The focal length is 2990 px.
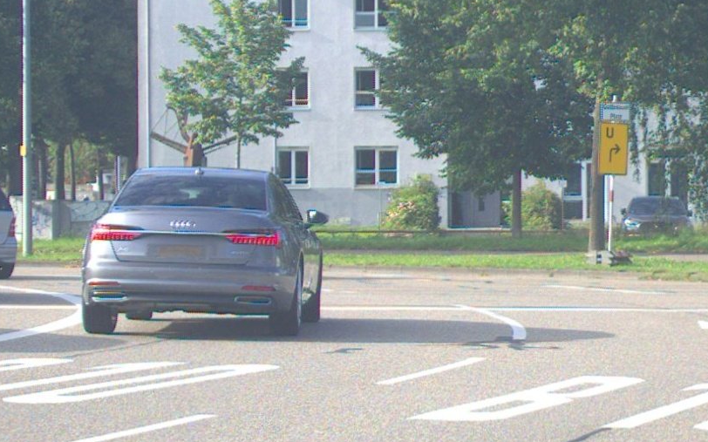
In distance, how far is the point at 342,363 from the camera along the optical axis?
2271cm

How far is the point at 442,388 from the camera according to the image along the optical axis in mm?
19984

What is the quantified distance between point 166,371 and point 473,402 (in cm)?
321

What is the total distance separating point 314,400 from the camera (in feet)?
61.1

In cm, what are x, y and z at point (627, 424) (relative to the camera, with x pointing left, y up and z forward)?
(-160, -118, 1739)

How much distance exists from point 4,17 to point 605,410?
47995mm

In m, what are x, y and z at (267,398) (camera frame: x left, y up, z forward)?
(0.55, -1.11, 18.90)

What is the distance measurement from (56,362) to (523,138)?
44217 mm

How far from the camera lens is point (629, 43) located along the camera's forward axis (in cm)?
5419

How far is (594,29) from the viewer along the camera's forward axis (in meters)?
60.5

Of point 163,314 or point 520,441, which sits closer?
point 520,441

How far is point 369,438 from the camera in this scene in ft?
53.7

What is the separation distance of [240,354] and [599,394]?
15.4ft

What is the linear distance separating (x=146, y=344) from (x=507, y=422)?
7.97 metres

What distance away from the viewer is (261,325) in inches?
970

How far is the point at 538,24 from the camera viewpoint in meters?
56.7

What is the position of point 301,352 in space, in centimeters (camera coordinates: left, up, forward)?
(42, -105, 2397)

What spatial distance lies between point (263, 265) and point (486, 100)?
1648 inches

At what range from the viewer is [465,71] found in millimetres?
67377
